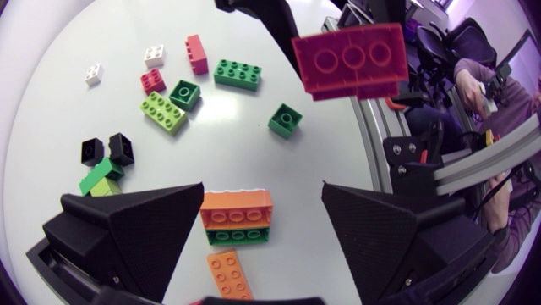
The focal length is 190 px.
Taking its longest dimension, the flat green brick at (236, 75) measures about 63 millimetres.
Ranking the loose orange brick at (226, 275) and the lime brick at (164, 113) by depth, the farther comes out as the lime brick.
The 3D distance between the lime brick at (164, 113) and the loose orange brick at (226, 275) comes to 201 millimetres.
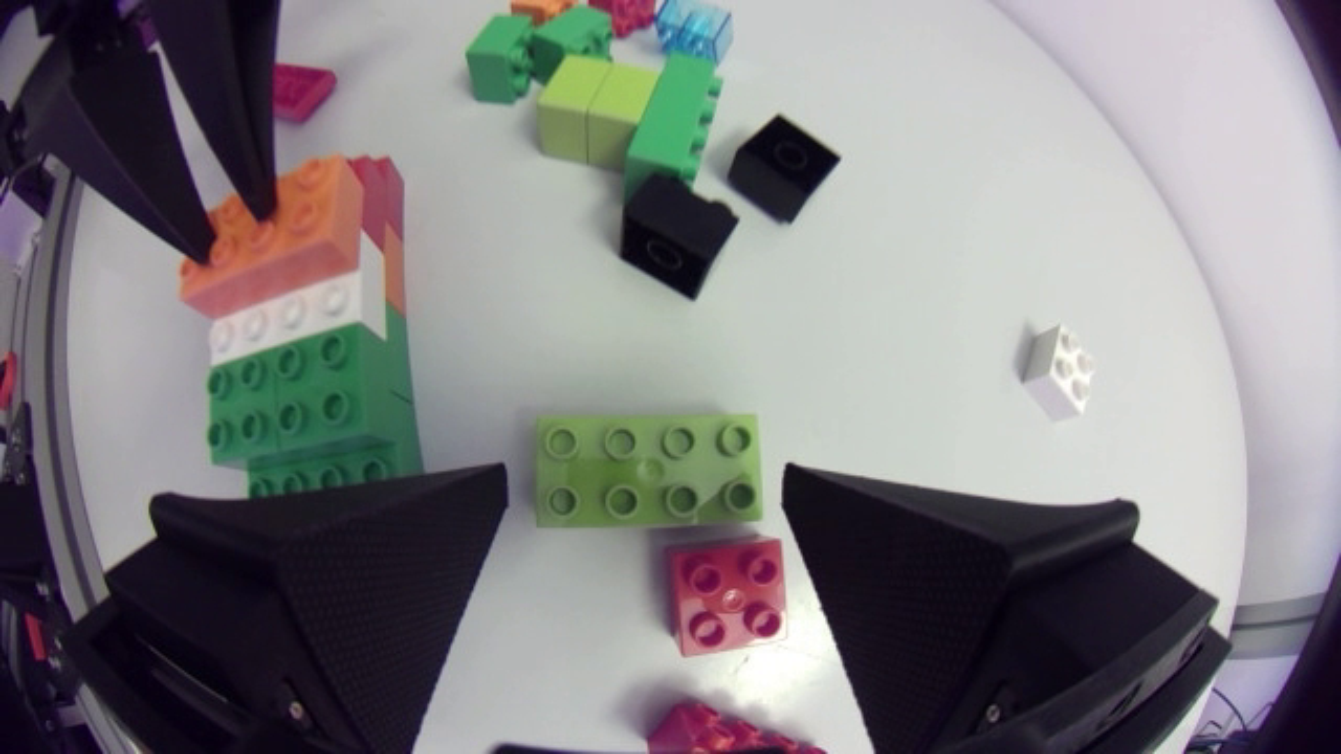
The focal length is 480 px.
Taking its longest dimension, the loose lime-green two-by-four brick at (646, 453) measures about 62 millimetres.
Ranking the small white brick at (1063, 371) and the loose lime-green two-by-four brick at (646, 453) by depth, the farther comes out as the small white brick.
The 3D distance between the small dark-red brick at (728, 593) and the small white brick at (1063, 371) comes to 174 millimetres.
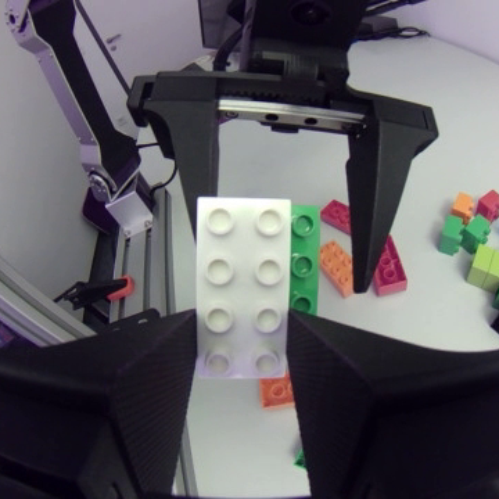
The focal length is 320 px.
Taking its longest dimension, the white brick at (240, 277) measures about 63 millimetres.
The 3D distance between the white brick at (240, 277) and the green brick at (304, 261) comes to 29 millimetres.
